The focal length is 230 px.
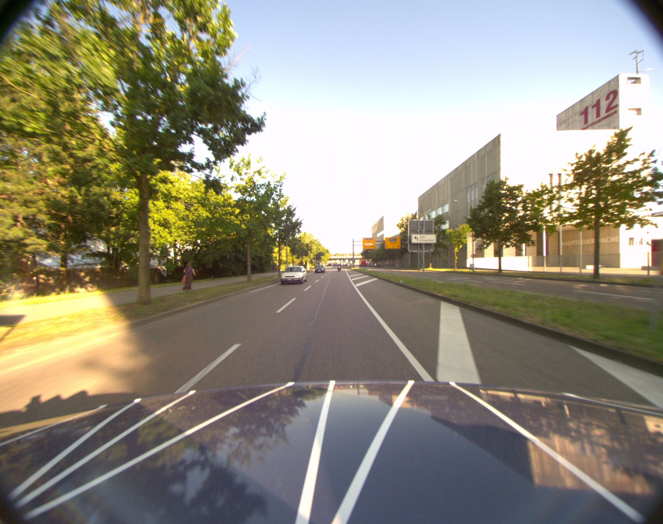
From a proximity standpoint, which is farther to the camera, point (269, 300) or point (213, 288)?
point (213, 288)

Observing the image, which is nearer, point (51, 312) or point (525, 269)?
point (51, 312)

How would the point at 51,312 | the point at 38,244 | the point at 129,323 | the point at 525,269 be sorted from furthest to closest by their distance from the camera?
1. the point at 525,269
2. the point at 38,244
3. the point at 51,312
4. the point at 129,323

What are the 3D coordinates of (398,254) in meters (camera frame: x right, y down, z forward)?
(21.01, -3.25, 74.61)

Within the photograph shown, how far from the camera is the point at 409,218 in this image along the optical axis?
5572 centimetres

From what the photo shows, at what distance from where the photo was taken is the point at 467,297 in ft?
29.3

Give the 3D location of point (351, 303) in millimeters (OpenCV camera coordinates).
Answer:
(755, 1582, 9391)

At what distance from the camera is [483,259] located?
41245 millimetres

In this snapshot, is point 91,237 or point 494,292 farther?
point 91,237

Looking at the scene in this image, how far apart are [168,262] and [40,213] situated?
8583 millimetres

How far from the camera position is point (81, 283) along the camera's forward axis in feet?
56.8

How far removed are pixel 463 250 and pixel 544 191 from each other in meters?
29.9

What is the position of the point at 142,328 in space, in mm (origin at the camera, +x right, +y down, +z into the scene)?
(-4970, 1655, 6083)

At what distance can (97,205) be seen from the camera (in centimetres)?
1377

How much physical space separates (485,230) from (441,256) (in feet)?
97.2

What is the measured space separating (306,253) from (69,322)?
136 feet

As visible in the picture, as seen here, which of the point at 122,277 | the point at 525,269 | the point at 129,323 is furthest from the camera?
the point at 525,269

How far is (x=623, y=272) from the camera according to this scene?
2120 centimetres

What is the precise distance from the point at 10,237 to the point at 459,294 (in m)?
19.8

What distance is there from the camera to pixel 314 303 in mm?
9637

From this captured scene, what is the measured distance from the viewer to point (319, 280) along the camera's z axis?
21901 mm

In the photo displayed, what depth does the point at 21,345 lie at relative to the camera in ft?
15.4

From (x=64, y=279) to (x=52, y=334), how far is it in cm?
1627
